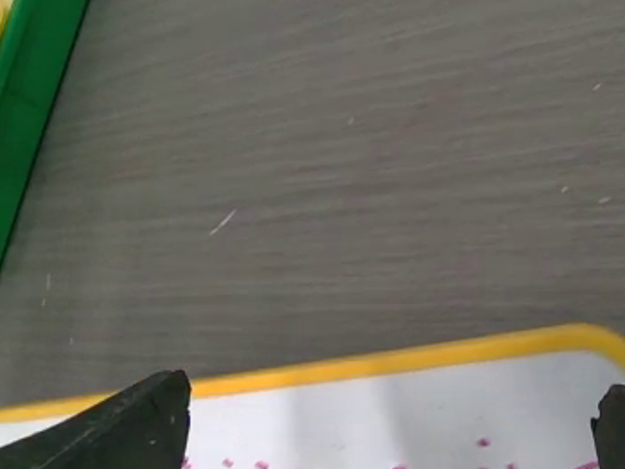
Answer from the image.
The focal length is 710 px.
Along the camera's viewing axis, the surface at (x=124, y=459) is 11.7 centimetres out.
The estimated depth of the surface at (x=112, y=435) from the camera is 11.3 centimetres.
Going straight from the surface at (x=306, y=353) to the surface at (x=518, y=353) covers 23.6 centimetres.
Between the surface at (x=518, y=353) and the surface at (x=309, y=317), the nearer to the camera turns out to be the surface at (x=518, y=353).
